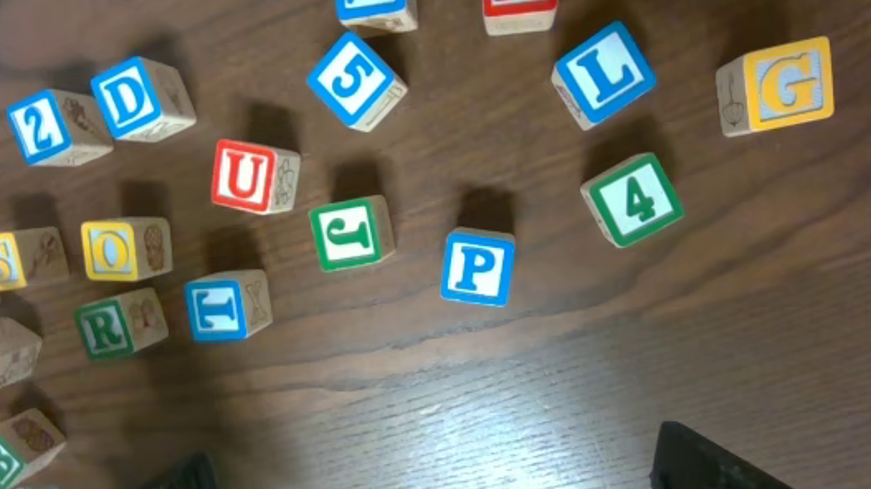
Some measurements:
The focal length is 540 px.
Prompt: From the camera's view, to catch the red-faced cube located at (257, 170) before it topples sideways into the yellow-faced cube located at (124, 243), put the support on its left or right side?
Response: Left

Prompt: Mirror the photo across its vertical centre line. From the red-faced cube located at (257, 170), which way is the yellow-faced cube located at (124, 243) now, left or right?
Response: Right

